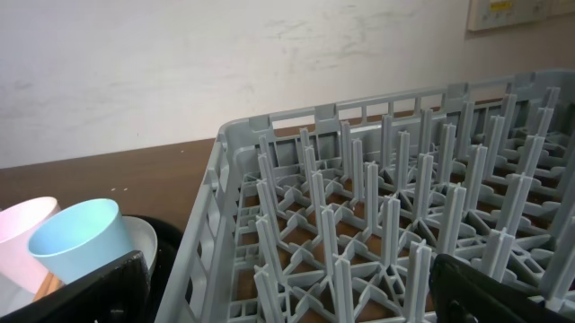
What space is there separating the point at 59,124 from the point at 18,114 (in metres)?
0.082

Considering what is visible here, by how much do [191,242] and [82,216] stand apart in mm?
225

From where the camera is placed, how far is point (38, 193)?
0.547 meters

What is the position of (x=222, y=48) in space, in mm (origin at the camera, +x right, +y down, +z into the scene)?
(-119, -214, 553)

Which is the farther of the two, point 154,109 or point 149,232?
point 154,109

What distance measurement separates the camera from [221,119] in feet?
2.050

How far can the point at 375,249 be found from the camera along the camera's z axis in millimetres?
290

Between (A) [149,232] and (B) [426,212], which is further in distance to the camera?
(A) [149,232]

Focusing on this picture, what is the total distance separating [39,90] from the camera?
59.0 centimetres

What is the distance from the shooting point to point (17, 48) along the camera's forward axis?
551 millimetres

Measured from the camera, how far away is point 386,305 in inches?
9.31

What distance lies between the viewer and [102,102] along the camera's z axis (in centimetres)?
60.5

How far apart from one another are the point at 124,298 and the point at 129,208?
41.7 cm

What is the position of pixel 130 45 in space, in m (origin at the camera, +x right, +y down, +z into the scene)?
(-0.293, -0.219, 0.549)

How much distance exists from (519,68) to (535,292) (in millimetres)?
522

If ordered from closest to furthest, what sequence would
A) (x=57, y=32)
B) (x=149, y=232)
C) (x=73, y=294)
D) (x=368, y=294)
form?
(x=73, y=294)
(x=368, y=294)
(x=149, y=232)
(x=57, y=32)

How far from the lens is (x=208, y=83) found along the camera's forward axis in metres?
0.587

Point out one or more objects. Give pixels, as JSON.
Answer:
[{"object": "rack", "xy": [386, 215]}, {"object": "cups", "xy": [76, 238]}]
